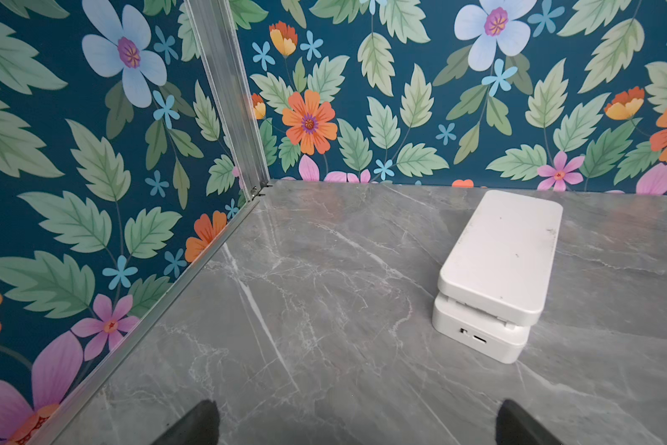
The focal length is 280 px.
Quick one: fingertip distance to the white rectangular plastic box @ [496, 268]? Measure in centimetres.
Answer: 15.1
